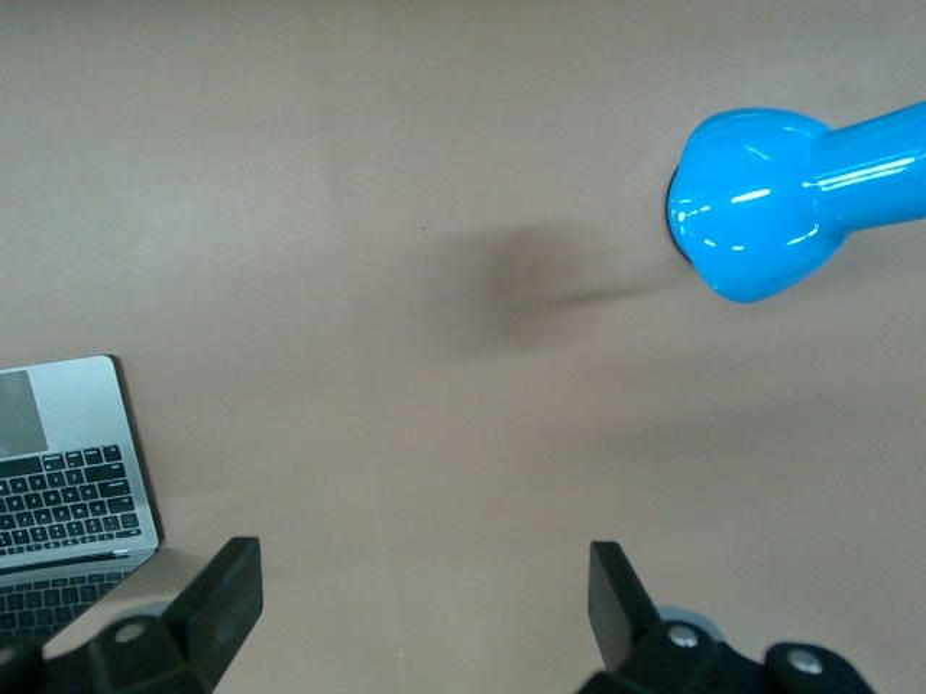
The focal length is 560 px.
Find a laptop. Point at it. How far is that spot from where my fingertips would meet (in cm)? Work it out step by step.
Where the fingertips would meet: at (429, 552), depth: about 16.4 cm
Laptop: at (78, 519), depth: about 57.8 cm
Forward = object depth - fingertip depth = 57.8 - 16.4 = 41.4 cm
Right of the fingertips: about -39.3 cm
Down from the fingertips: about 11.8 cm
Distance = sqrt(forward^2 + right^2 + down^2) = sqrt(41.4^2 + (-39.3)^2 + 11.8^2) = 58.3 cm
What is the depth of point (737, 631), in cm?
62.8
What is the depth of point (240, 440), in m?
0.578
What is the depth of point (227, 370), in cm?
56.6
